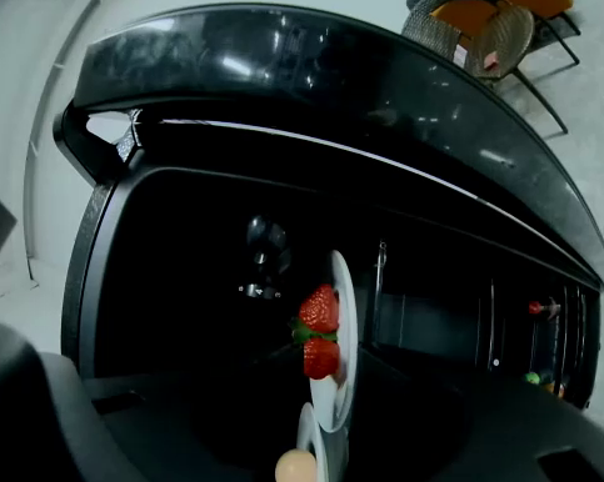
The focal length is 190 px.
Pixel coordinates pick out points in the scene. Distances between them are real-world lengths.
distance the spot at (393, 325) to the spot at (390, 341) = 37 mm.
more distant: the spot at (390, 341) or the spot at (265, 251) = The spot at (390, 341).
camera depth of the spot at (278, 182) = 88 mm.
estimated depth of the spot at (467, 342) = 358 mm.
